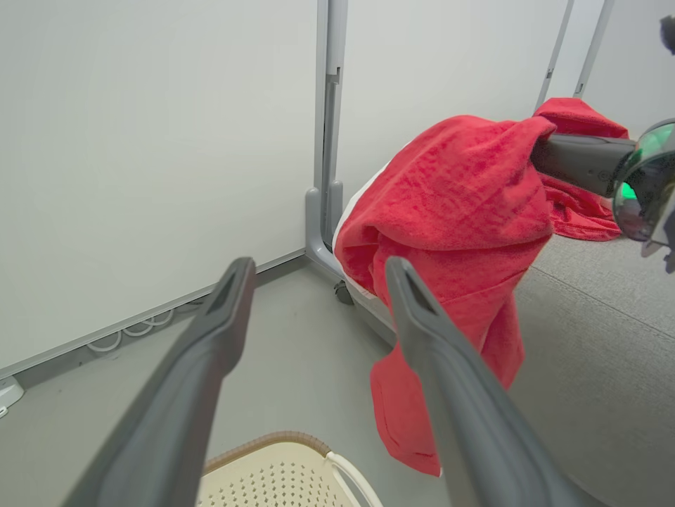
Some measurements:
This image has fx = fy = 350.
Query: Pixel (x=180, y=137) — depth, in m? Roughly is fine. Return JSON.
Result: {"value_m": 0.57}
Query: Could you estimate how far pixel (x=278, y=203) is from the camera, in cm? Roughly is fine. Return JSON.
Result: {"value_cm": 77}
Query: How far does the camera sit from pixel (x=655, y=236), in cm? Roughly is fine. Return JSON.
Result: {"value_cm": 14}
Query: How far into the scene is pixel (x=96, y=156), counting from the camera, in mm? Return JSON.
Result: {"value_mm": 501}
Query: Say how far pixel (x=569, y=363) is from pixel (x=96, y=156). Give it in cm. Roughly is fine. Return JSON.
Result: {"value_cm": 69}
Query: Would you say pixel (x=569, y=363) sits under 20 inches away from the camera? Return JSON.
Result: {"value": true}
